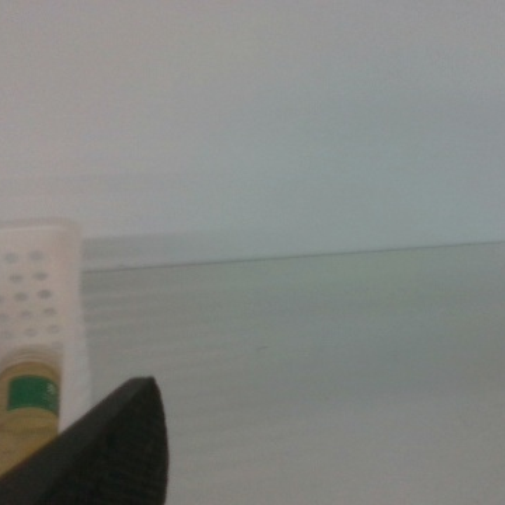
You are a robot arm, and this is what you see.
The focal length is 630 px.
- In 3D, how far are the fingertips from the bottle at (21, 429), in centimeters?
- 33.3 centimeters
